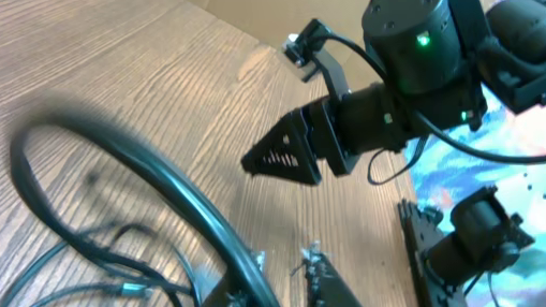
Q1. Range to pixel (x=183, y=300)? Round it.
A1. That's 34 centimetres.

Q2. the camera and pixel (x=72, y=268) less than 53 centimetres apart? (Y/N)
A2. Y.

Q3. Find the distance between pixel (x=59, y=22) and the camera. Round it.
A3. The depth is 57 centimetres.

Q4. Is pixel (x=79, y=48) at a shallower depth than pixel (x=56, y=167)? (Y/N)
A4. N.

Q5. Quick one: depth of pixel (x=457, y=166)? Round it.
A5. Depth: 104 centimetres.

Q6. Estimate depth: pixel (x=106, y=96). Round it.
A6. Estimated at 50 centimetres.

